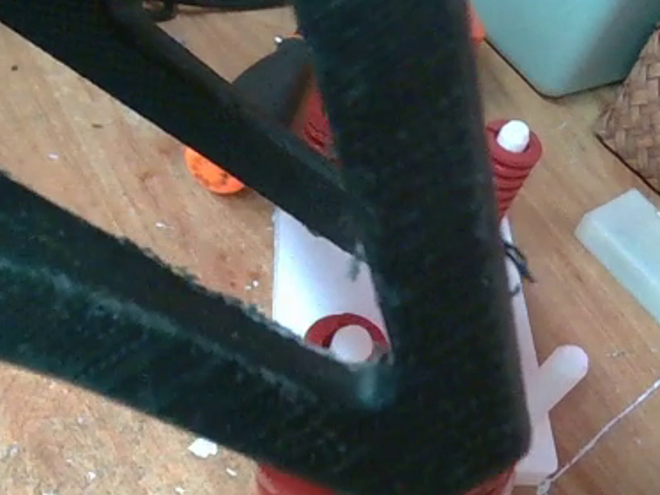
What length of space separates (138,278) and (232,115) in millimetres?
60

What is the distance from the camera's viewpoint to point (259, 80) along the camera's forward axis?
1.182 ft

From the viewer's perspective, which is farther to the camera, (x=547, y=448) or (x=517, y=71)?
(x=517, y=71)

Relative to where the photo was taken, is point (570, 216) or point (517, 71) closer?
point (570, 216)

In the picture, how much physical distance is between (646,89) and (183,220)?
0.907 ft

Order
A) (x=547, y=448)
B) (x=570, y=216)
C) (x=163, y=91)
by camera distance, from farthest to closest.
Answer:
1. (x=570, y=216)
2. (x=547, y=448)
3. (x=163, y=91)

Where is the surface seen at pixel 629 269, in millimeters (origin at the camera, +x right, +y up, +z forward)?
(162, -12, 360)

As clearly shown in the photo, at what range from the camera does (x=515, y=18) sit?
445 mm

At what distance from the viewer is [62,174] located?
0.340 metres

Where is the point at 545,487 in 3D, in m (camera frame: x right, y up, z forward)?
(0.093, -0.103, 0.283)

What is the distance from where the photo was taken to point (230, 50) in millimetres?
424

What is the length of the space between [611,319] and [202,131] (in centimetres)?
30.1

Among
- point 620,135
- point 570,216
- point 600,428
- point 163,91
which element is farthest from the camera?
point 620,135

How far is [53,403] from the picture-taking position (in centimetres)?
26.8

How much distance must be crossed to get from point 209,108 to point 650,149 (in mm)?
371

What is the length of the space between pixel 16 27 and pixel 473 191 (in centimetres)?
8.5

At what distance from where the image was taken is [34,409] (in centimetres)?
26.5

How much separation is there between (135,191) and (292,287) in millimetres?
96

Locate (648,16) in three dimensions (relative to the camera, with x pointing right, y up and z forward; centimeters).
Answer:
(19.2, 13.9, 41.0)

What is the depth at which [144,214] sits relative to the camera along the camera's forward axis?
13.15 inches

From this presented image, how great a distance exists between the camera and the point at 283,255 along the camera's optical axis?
31.6cm

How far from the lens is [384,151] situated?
0.145ft

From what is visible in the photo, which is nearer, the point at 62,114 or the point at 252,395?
the point at 252,395
